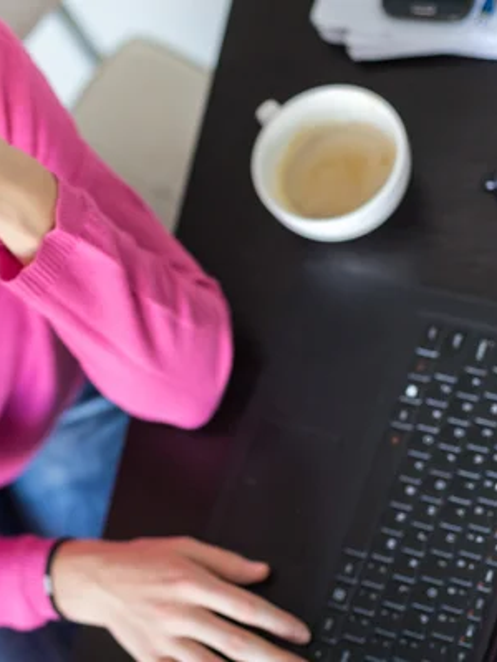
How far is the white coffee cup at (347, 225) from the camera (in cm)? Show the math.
Edge pixels: (250, 163), (411, 163)
Physical size: about 12.1 cm
Apparent size = 411 - 250 = 161 px
Focal length: about 930 px
Depth = focal length * physical size / apparent size = 930 * 12.1 / 161 = 69.9 cm
